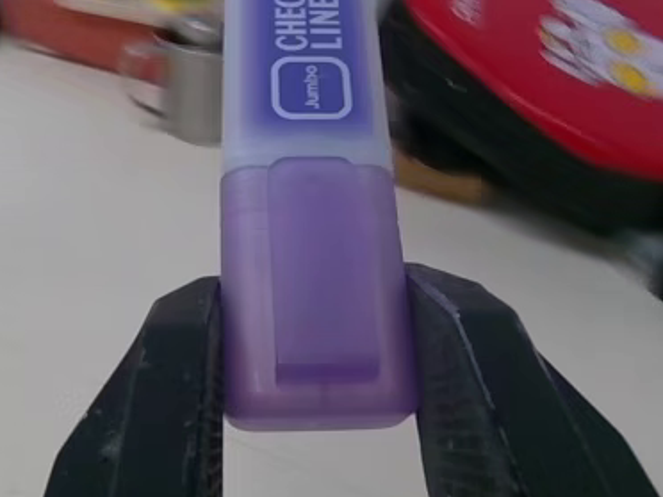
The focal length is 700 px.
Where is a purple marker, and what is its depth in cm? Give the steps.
Pixel: (307, 134)
Edge pixels: (223, 136), (387, 129)
Span in the image = sqrt((387 - 223)^2 + (136 - 129)^2) = 164 px
Physical span: about 2.5 cm
Distance = focal length * physical span / span in the image = 700 * 2.5 / 164 = 10.7 cm
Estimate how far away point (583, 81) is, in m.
0.421
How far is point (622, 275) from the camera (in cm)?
42.3
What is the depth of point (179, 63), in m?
0.506
